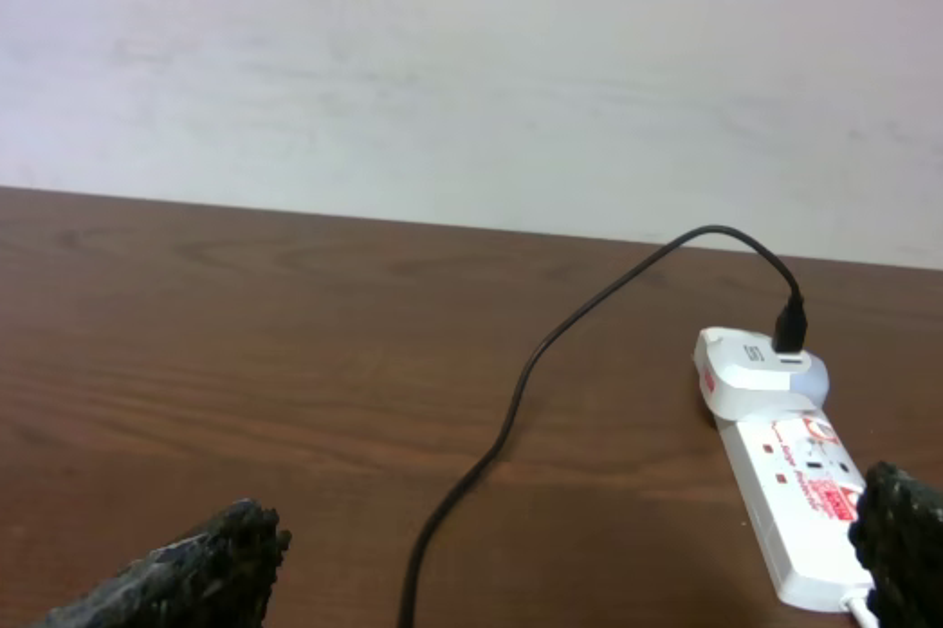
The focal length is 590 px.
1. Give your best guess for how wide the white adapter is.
65 mm
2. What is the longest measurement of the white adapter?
156 mm
